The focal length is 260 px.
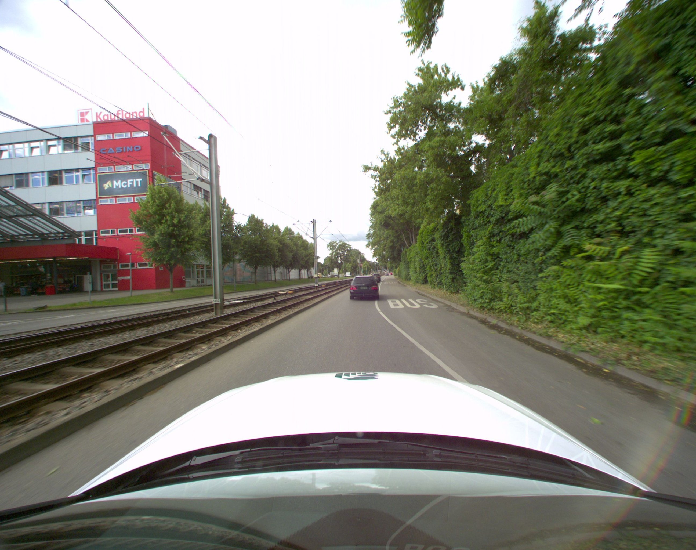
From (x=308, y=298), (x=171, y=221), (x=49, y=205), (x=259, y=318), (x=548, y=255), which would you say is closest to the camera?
(x=548, y=255)

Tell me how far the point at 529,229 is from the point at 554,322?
2.51 metres

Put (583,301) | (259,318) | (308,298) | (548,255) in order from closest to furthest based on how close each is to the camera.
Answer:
(583,301), (548,255), (259,318), (308,298)

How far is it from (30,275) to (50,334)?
36750 millimetres

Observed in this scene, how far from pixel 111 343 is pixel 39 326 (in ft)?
25.0

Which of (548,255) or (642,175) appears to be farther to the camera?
(548,255)

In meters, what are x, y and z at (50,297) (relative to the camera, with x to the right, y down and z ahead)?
(-31.00, 2.44, 26.70)

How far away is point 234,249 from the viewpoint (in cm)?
3490

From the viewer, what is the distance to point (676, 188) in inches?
140

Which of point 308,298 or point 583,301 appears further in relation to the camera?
point 308,298

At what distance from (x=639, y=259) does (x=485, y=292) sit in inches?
193

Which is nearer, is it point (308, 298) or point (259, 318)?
point (259, 318)

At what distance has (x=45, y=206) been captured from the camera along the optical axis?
35248 millimetres

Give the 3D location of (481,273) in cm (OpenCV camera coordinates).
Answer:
(431, 0, 874)

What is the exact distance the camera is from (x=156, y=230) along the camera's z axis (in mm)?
25579

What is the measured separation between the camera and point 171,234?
26909 mm

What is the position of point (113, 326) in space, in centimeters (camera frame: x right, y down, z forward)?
(-841, 183, 914)

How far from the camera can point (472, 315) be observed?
9115 mm

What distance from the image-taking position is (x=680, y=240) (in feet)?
10.9

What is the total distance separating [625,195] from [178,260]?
33.0 m

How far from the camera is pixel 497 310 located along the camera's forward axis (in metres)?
8.14

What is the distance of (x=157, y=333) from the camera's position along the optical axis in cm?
749

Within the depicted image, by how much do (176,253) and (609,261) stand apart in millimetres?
32118
